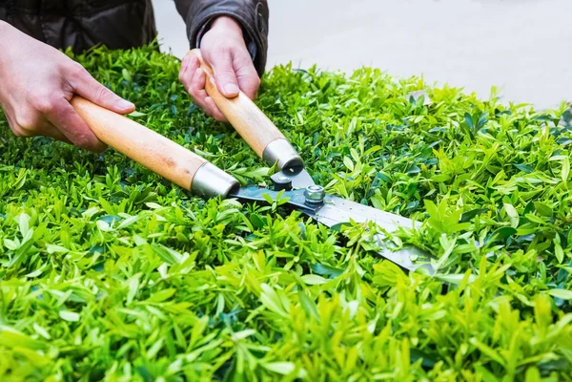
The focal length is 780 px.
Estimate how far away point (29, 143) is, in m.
1.01
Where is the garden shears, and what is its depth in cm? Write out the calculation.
Pixel: (229, 187)
Edge pixels: (74, 98), (429, 259)
Size in pixels = sqrt((429 - 74)^2 + (259 - 98)^2) = 390 px
True size ≈ 43.0 cm
Distance = focal length * true size / size in pixels = 780 * 43.0 / 390 = 86.0 cm
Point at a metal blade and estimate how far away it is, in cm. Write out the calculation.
Pixel: (345, 215)
Edge pixels: (240, 188), (429, 257)
Size in pixels = sqrt((429 - 240)^2 + (257 - 188)^2) = 201 px
True size ≈ 20.5 cm
Distance = focal length * true size / size in pixels = 780 * 20.5 / 201 = 79.6 cm
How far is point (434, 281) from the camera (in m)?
0.69
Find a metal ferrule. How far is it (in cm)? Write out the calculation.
Pixel: (213, 181)
Edge pixels: (193, 180), (239, 184)
Size in pixels = sqrt((239 - 193)^2 + (184 - 180)^2) = 46 px
True size ≈ 5.1 cm
Distance = focal length * true size / size in pixels = 780 * 5.1 / 46 = 86.5 cm
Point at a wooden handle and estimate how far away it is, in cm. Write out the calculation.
Pixel: (140, 143)
Edge pixels: (71, 103), (194, 174)
Size in pixels = sqrt((194 - 71)^2 + (174 - 103)^2) = 142 px
True size ≈ 15.8 cm
Distance = focal length * true size / size in pixels = 780 * 15.8 / 142 = 86.8 cm
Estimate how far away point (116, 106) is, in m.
0.93
